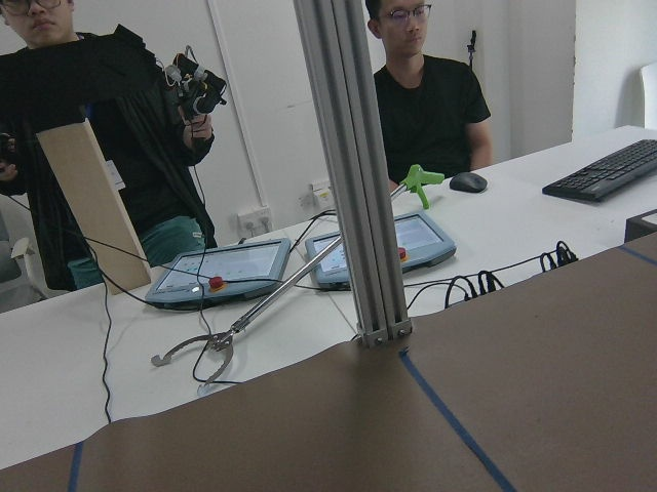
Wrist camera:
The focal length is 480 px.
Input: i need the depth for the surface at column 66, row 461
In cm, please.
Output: That's 54.1 centimeters.
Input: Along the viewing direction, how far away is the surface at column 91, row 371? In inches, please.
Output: 34.5 inches, roughly.
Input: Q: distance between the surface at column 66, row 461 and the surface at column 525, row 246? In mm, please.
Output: That's roughly 872 millimeters.
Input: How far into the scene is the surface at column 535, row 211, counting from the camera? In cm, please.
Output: The camera is 112.2 centimeters from the surface at column 535, row 211.
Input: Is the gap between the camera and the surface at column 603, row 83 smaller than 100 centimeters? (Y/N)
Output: N
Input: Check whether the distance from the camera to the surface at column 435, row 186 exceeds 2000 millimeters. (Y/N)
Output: N
